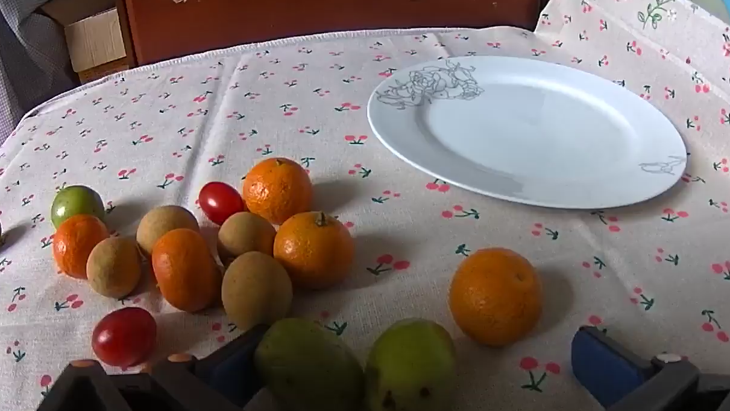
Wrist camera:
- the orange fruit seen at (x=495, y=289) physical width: 0.03 m.
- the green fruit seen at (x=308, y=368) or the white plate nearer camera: The green fruit.
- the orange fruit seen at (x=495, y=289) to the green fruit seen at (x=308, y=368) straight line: 0.07 m.
